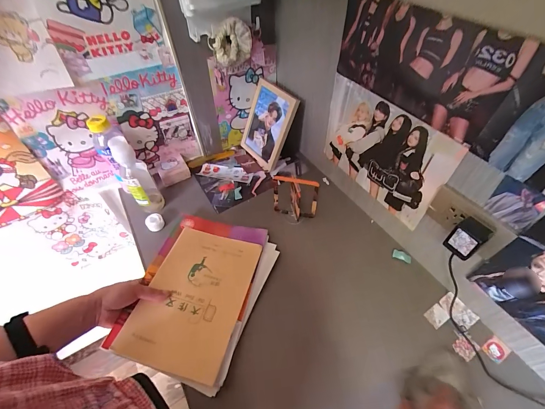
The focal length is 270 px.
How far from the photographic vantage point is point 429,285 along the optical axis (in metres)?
0.526

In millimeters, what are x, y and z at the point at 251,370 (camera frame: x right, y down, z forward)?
(-41, 326, 524)

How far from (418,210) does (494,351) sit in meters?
0.266

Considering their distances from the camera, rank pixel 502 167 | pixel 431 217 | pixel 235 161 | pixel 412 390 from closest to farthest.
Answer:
1. pixel 502 167
2. pixel 412 390
3. pixel 431 217
4. pixel 235 161

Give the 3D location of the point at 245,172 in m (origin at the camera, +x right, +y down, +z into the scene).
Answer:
(-0.073, -0.089, 0.732)

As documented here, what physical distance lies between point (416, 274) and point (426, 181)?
0.205 metres

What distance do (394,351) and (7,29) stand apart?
0.832 m

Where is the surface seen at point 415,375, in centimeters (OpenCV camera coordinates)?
(23.2, 27.5, 43.1)

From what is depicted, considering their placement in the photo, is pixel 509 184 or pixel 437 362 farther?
pixel 437 362

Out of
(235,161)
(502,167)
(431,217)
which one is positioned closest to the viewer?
(502,167)

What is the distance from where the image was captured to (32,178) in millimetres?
568

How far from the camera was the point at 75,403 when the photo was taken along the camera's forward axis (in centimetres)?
22.3

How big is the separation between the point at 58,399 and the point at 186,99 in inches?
22.83

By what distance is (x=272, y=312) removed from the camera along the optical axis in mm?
593

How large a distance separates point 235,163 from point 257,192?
11.0cm

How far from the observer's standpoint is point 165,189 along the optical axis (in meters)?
0.699

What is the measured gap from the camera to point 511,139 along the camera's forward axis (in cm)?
32.1

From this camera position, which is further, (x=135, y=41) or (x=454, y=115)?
(x=135, y=41)

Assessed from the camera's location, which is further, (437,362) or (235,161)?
(235,161)

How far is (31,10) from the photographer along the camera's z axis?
0.404m

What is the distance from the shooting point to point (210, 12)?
0.453 meters

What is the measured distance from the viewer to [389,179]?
1.726 ft

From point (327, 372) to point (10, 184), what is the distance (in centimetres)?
74.0
